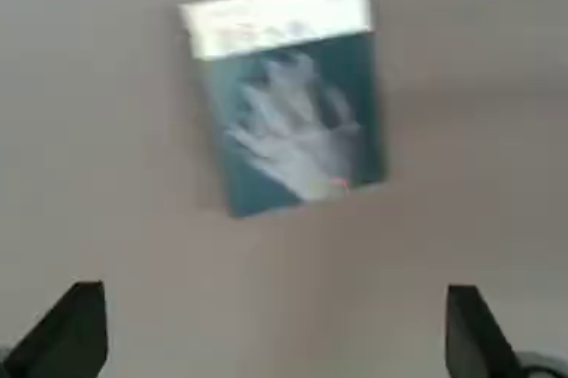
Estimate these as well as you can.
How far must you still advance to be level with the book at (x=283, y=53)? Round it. 40 cm
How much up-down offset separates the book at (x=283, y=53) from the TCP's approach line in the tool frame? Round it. 5 cm up
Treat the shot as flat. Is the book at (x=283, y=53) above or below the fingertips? above
